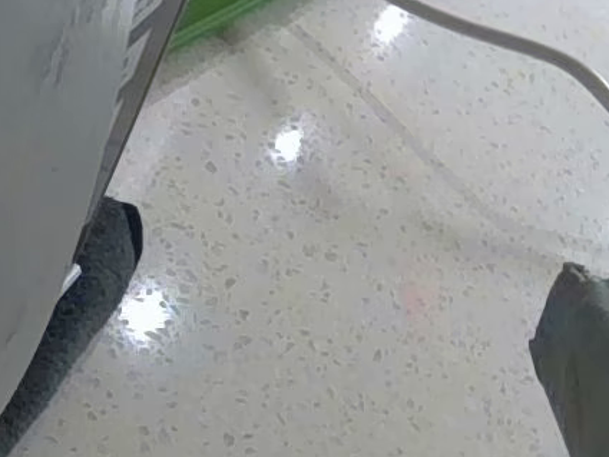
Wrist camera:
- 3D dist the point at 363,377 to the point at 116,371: 9.5 centimetres
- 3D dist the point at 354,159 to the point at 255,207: 6.4 centimetres
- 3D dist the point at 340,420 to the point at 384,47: 22.2 centimetres
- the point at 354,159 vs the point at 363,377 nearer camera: the point at 363,377
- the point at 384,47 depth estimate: 48.4 centimetres
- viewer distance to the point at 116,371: 30.0 centimetres
